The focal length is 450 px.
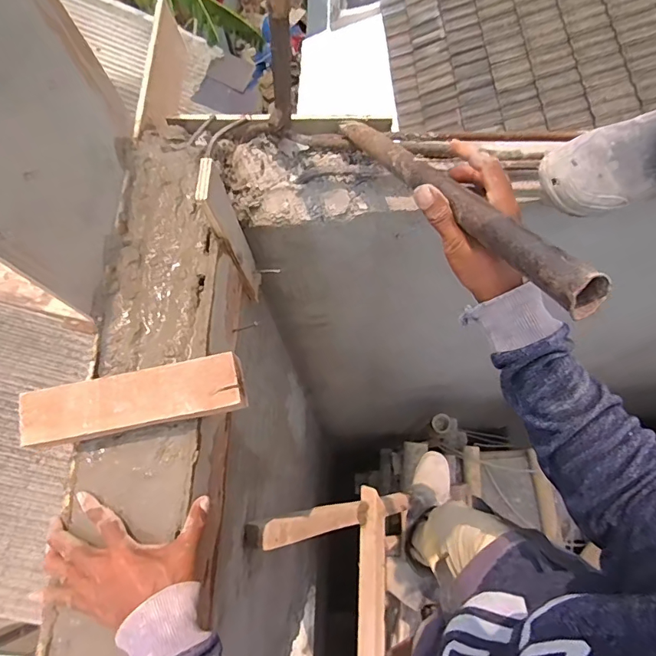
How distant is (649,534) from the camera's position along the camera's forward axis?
12.71 inches

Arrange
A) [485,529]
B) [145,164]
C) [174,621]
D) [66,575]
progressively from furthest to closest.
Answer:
[485,529] → [145,164] → [66,575] → [174,621]

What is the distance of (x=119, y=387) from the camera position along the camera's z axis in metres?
0.48

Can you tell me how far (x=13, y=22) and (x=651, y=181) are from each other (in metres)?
0.70

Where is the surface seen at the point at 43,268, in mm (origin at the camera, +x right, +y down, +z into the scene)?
(-289, -60, 461)

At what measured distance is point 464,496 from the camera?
1585 millimetres

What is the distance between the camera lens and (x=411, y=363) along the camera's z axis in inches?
64.40

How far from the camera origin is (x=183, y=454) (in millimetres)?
490

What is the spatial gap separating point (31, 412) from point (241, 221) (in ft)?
1.15

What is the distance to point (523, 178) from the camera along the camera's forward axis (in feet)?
2.13

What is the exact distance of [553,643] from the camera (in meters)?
0.27

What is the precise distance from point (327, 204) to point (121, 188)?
278 millimetres

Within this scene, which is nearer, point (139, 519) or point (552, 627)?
point (552, 627)

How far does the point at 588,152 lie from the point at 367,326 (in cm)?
106.8

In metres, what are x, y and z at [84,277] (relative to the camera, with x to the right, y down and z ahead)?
(-0.286, -0.059, 0.533)

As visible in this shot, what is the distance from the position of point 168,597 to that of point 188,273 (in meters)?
0.35

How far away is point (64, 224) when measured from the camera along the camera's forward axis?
0.50 metres

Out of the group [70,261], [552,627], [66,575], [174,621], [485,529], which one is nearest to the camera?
[552,627]

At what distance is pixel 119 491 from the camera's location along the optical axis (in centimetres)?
48.1

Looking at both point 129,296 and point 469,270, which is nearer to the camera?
point 469,270

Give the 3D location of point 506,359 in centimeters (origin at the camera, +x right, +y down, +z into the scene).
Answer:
(15.8, 2.8, 40.2)

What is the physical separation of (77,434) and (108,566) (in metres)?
0.13

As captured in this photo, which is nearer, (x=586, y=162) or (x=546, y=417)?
(x=546, y=417)
